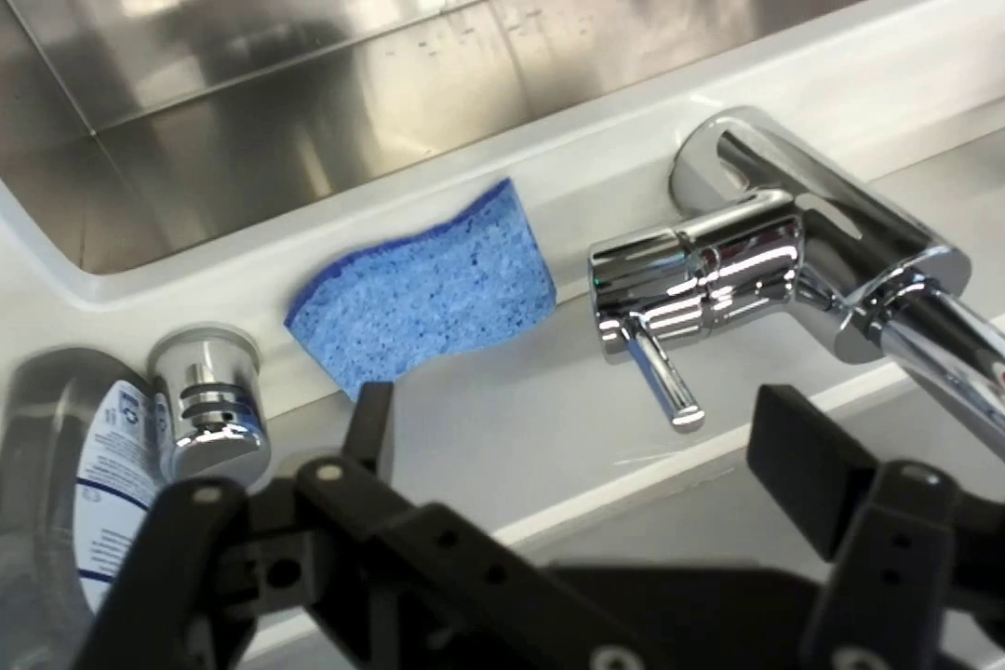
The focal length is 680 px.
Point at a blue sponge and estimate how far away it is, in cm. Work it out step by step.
Location: (428, 288)
Edges: (309, 354), (537, 244)
Apparent size = √((537 − 309)² + (354 − 244)²) = 253 px
Physical size ≈ 10.7 cm
Depth = focal length × physical size / apparent size = 680 × 10.7 / 253 = 28.8 cm
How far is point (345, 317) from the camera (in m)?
0.276
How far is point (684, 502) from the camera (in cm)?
27.9
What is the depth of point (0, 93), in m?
0.356
